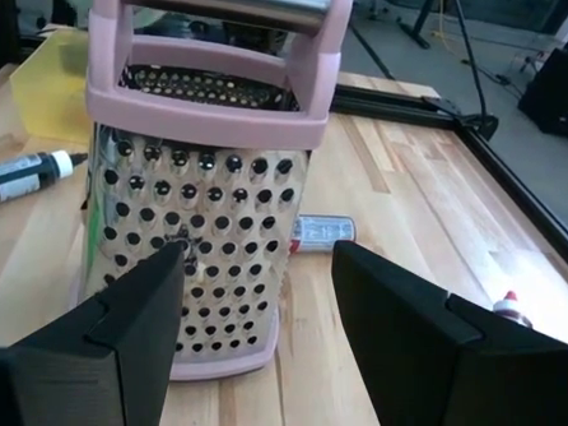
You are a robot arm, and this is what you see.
If a wiper moved leftward across the whole photo, which would it pass later, the small bottle at (5, 181) or the grater? the small bottle
If the picture were mirrored horizontally, on which side of the grater would the small bottle at (5, 181) show up, left or right? right
If y coordinates were measured upward from the bottom edge of the photo, which of the grater or the small bottle at (5, 181) would have the larger y? the grater
Looking from the bottom of the picture upward, is the small bottle at (5, 181) seen later than the grater? no
